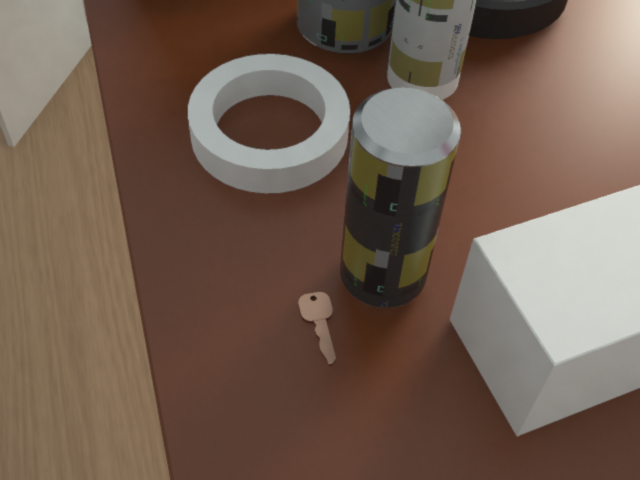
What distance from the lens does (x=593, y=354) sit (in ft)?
1.31

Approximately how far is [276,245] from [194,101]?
0.12 metres

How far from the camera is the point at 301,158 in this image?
540 millimetres

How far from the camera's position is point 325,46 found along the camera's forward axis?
0.63 meters

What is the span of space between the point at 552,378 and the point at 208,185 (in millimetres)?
260

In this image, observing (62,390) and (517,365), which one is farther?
(62,390)

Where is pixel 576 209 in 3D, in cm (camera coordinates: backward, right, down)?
(-44.8, 13.6, -1.6)

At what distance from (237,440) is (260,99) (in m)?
0.26

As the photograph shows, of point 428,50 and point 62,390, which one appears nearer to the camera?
point 428,50

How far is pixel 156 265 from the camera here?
51.6cm

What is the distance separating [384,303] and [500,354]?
7.9cm

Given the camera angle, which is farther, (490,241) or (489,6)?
(489,6)

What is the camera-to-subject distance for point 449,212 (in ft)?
1.80

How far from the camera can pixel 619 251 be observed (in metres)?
0.43

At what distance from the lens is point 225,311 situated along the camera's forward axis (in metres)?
0.50

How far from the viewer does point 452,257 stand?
52.7 cm

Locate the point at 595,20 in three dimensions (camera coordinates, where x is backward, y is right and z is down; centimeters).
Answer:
(-67.0, 21.9, -17.5)

